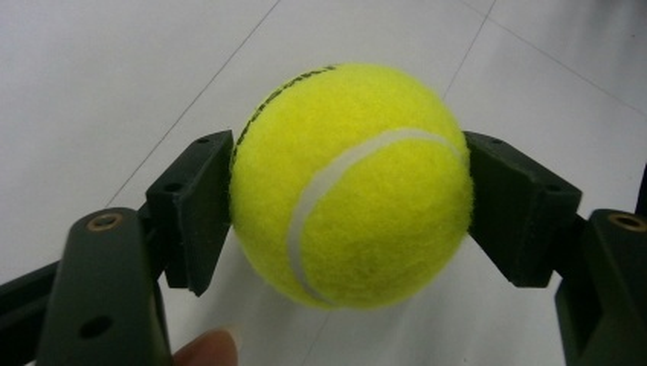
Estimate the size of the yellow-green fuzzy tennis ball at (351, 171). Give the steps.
Actual size ~ 6.2 cm
Edges: (351, 64), (351, 305)
Apparent size = 305 - 64 = 241 px
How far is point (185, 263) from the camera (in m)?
0.077
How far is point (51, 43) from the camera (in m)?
0.134
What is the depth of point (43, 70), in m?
0.130
